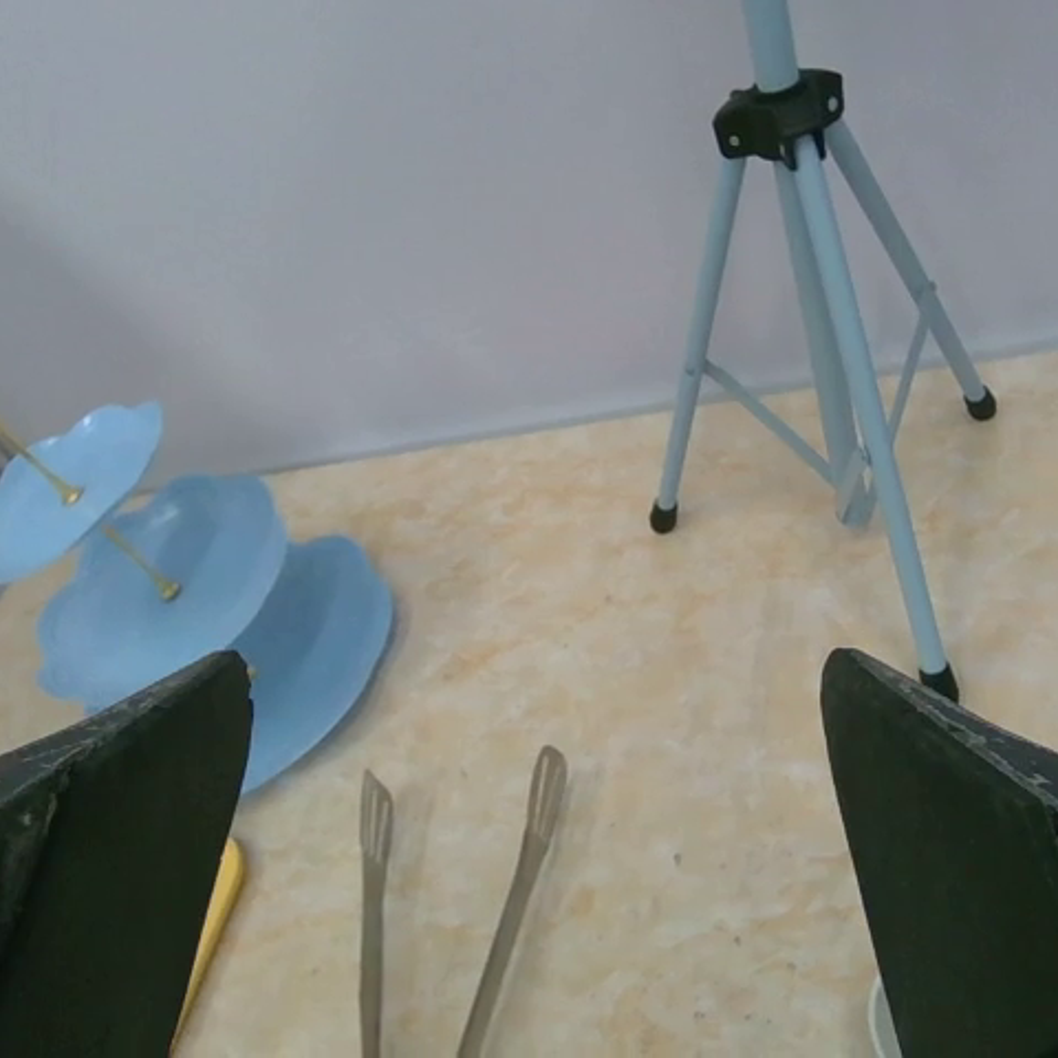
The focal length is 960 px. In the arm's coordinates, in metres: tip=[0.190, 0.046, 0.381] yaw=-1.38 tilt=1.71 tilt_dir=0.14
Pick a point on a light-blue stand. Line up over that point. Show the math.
Light-blue stand: pixel (776, 122)
Where the gripper would land: below the picture
Error right in the picture ≈ 0.090 m
Error up in the picture ≈ 0.350 m
Picture right, in the arm's axes = (cos(yaw), sin(yaw)) = (cos(-1.38), sin(-1.38)) = (0.190, -0.982)
Picture up, in the arm's axes = (-sin(yaw), cos(yaw)) = (0.982, 0.190)
Move = error right * picture right + error up * picture up = 0.090 * (0.190, -0.982) + 0.350 * (0.982, 0.190) = (0.361, -0.022) m
New position = tip + move = (0.190, 0.046) + (0.361, -0.022) = (0.551, 0.024) m
Length of the move = sqrt(0.361^2 + (-0.022)^2) = 0.362 m
Lined up before moving (within 0.02 m)? 0.362 >= 0.02, so no
